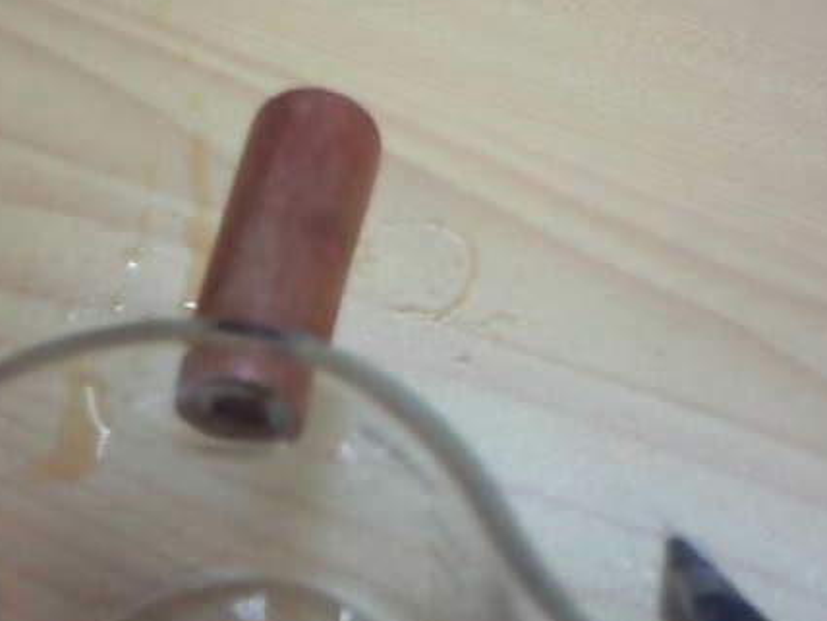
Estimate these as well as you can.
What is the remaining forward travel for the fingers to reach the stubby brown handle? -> Approx. 2.7 centimetres.
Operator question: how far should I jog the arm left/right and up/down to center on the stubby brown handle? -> Go 0.4 centimetres to the left and 2.6 centimetres up.
